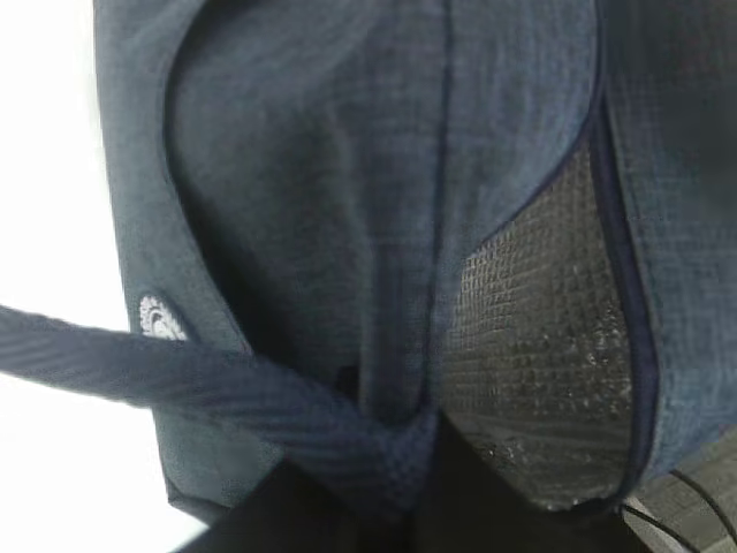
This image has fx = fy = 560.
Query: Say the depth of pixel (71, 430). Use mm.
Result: Pixel (71, 430) sits about 279 mm away.
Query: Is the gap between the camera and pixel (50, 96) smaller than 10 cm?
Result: No
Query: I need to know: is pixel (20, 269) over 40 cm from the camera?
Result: No
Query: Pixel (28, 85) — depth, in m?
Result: I'd estimate 0.280 m.
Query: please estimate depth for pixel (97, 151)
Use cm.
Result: It's about 28.6 cm away.
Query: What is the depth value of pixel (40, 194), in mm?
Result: Looks like 280 mm.
